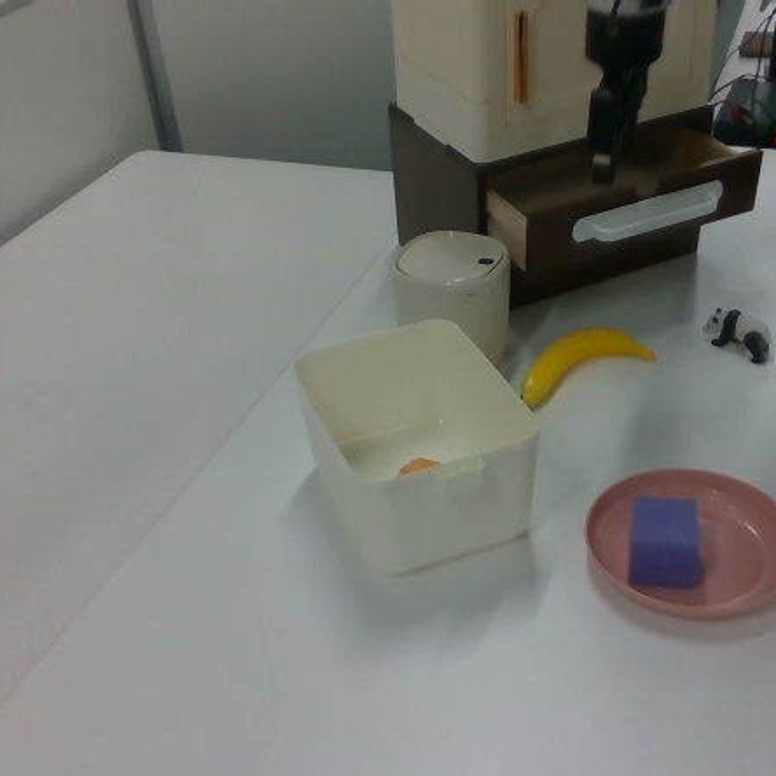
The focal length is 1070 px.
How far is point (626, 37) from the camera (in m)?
0.999
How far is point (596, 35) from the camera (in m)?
1.013
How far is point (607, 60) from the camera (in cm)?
101.9
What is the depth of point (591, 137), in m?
1.036
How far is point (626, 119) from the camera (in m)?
1.048
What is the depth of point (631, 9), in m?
0.976
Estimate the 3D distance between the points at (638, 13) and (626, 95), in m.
0.083
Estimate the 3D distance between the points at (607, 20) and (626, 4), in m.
0.035
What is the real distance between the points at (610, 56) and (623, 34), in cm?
2.4
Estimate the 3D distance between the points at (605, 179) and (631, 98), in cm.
8.1
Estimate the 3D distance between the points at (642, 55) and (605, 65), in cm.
3.5
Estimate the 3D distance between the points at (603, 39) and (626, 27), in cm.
2.5
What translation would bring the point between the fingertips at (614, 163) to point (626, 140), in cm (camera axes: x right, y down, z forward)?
1.8, -3.1, 2.6
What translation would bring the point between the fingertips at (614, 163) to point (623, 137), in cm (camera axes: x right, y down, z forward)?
1.4, -3.4, 2.5
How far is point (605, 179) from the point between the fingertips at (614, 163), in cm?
5.7
